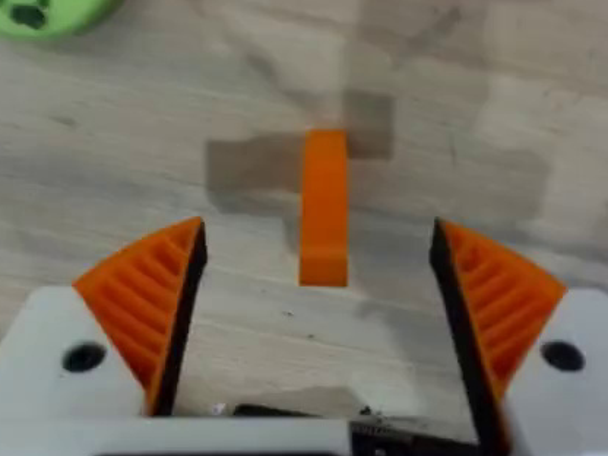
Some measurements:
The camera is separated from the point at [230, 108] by 27.5 cm.
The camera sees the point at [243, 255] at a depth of 31.2 cm.
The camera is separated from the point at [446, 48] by 26.1 cm.
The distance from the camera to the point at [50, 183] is 29.5 cm.
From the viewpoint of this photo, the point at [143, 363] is 12.3 cm away.
